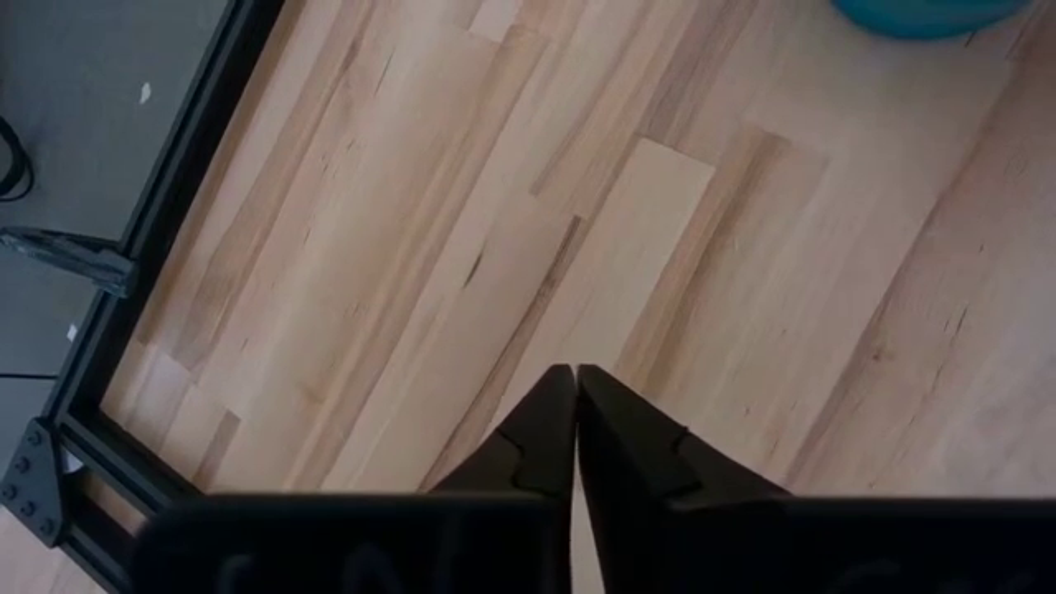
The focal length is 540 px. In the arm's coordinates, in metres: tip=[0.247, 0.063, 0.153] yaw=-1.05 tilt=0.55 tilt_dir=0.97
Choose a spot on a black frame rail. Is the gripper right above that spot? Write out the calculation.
Black frame rail: at (45, 500)
Where the gripper would land: (640, 386)
Gap right in the image ≈ -0.380 m
Gap up in the image ≈ -0.071 m
Image right, in the arm's axes = (cos(yaw), sin(yaw)) = (cos(-1.05), sin(-1.05)) = (0.498, -0.867)
Image up, in the arm's axes = (-sin(yaw), cos(yaw)) = (0.867, 0.498)
Move = gap right · image right + gap up · image up = -0.380 · (0.498, -0.867) + (-0.071) · (0.867, 0.498) = (-0.251, 0.294) m
Goal = tip + move = (0.247, 0.063) + (-0.251, 0.294) = (-0.004, 0.357) m
Distance to move = √((-0.251)² + 0.294²) = 0.387 m
Lined up (within 0.02 m)? 0.387 ≥ 0.02, so no
